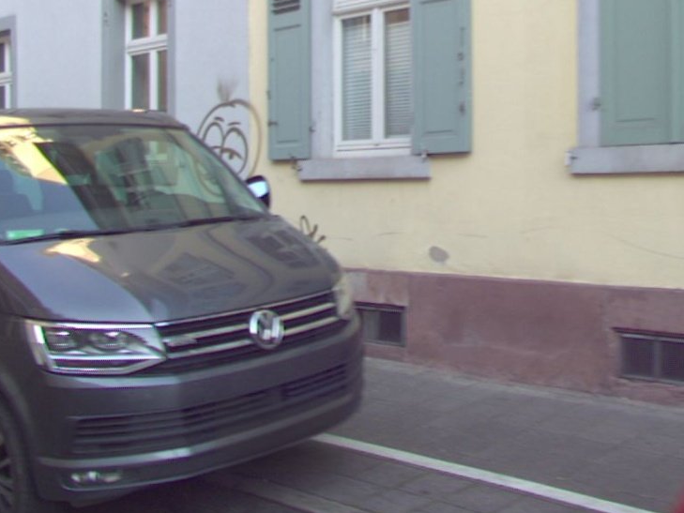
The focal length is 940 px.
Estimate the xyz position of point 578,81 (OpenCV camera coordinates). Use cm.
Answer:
(158, -113, 608)

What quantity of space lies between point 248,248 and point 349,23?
402 cm

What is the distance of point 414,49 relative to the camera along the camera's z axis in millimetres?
7067

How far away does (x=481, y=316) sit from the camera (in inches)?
264

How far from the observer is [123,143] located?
201 inches

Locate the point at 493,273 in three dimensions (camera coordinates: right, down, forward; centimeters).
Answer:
(109, 12, 669)

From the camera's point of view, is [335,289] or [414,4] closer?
[335,289]

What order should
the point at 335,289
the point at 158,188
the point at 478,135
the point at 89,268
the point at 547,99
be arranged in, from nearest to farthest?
the point at 89,268 < the point at 335,289 < the point at 158,188 < the point at 547,99 < the point at 478,135

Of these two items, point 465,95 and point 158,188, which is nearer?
point 158,188

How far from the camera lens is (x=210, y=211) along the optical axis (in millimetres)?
4975

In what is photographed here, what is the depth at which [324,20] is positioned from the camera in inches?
308

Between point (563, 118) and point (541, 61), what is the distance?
1.41ft

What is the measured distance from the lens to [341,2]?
7.86 metres

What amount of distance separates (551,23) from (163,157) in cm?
280

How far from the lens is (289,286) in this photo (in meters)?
4.41

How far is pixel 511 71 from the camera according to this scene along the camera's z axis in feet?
21.2

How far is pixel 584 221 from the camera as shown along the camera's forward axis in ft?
20.0

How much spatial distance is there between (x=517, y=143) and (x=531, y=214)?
19.7 inches

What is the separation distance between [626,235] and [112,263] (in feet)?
11.0

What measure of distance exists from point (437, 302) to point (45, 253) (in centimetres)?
349

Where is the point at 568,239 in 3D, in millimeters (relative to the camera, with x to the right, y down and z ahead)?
(1531, -111, 6212)

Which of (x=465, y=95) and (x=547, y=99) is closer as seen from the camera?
(x=547, y=99)

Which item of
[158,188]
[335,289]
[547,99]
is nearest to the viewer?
[335,289]
